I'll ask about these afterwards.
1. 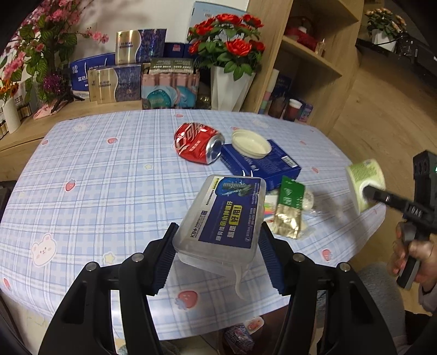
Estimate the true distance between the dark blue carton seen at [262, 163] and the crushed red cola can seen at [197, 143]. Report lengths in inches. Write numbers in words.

Six inches

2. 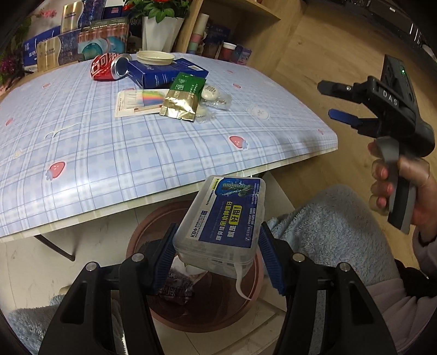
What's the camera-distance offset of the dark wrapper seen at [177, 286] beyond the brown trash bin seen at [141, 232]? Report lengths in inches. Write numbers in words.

Five inches

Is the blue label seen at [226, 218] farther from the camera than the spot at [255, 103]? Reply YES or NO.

NO

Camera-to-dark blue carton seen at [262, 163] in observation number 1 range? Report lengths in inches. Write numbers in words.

Thirteen inches

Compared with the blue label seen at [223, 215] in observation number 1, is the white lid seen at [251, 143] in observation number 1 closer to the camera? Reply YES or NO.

NO

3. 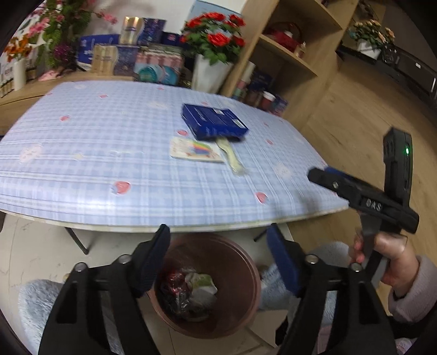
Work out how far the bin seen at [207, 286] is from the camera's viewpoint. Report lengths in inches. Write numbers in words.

Nineteen inches

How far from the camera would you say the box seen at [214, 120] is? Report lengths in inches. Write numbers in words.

Sixteen inches

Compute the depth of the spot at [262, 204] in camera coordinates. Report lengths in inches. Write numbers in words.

Thirteen inches

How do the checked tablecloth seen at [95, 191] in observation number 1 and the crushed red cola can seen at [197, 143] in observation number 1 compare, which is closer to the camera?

The checked tablecloth

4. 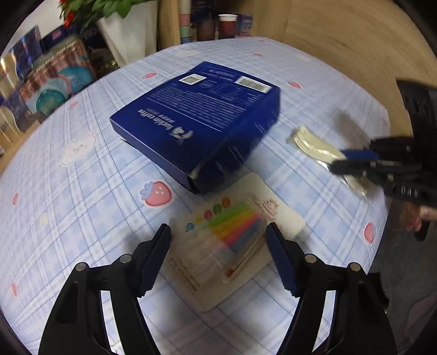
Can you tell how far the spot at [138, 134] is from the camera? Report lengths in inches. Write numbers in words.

Five inches

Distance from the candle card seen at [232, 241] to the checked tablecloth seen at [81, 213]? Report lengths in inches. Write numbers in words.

Six inches

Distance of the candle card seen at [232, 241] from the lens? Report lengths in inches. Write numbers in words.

Five inches

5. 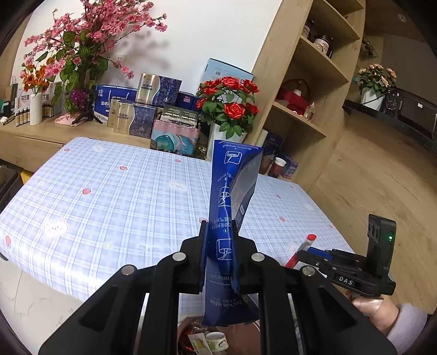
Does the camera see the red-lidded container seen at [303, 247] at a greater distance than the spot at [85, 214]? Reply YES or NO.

NO

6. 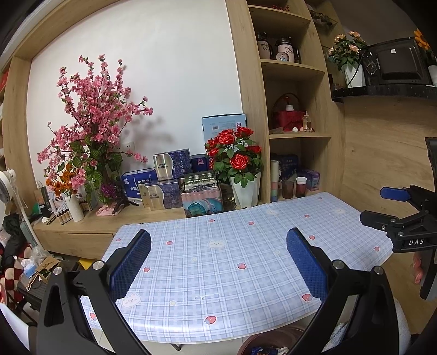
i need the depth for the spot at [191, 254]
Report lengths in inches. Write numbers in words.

Twenty-two inches

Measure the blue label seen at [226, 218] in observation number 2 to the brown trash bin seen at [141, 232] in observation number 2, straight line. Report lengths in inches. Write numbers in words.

Nine inches

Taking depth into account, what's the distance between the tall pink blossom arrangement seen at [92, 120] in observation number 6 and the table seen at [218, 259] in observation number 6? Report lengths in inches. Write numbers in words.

Thirty-six inches

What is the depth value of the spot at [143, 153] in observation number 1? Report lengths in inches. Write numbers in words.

Thirteen inches

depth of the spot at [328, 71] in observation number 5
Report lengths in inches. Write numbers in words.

Twenty-five inches

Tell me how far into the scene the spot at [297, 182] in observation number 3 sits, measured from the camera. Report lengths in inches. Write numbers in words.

Seventeen inches

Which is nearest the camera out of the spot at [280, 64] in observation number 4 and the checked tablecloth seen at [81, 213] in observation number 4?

The checked tablecloth seen at [81, 213] in observation number 4

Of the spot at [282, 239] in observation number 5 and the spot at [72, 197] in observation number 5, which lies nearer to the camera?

The spot at [72, 197] in observation number 5

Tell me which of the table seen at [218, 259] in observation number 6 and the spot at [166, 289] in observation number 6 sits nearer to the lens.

The spot at [166, 289] in observation number 6

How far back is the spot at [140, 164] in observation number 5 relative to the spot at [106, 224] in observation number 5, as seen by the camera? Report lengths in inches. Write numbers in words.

Nine inches

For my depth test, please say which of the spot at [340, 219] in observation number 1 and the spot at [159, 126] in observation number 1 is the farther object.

The spot at [159, 126] in observation number 1

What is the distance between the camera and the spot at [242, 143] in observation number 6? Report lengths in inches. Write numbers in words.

Thirty inches

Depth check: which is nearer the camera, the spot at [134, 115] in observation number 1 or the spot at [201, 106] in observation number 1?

The spot at [134, 115] in observation number 1

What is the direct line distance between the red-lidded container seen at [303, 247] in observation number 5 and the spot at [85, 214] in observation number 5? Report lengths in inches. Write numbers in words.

Seventeen inches

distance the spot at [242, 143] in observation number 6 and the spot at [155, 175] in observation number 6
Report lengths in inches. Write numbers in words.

Twenty-three inches

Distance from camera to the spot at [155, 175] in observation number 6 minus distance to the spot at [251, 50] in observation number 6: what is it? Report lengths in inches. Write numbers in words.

Fifteen inches

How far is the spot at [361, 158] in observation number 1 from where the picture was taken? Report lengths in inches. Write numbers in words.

Twenty-four inches

